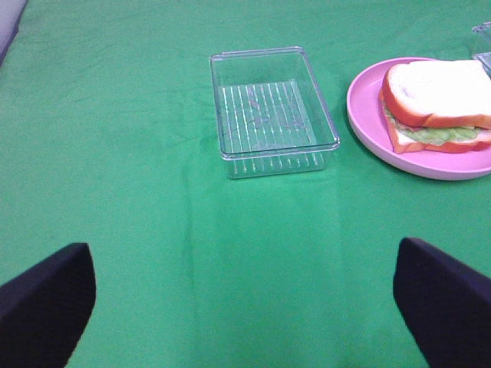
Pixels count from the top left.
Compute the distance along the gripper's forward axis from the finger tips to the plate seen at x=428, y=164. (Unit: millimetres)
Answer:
318 millimetres
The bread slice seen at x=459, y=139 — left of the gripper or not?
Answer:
no
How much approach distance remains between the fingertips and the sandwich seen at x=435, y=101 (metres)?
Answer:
0.342 metres
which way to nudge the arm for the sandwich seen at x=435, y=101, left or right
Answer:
right
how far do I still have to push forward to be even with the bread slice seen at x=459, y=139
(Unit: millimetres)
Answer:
328 millimetres
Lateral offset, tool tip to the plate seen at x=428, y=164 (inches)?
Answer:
8.8 inches right
